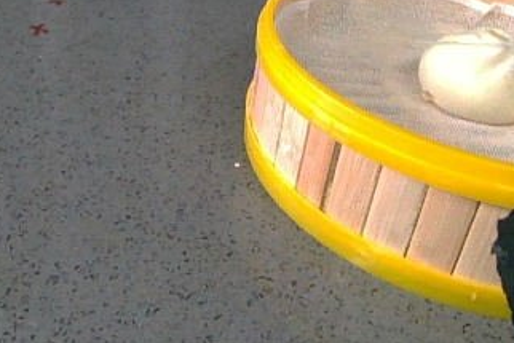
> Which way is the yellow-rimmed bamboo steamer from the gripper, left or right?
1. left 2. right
2
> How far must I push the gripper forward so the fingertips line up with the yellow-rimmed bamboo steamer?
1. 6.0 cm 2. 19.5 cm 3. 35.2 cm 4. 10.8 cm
4
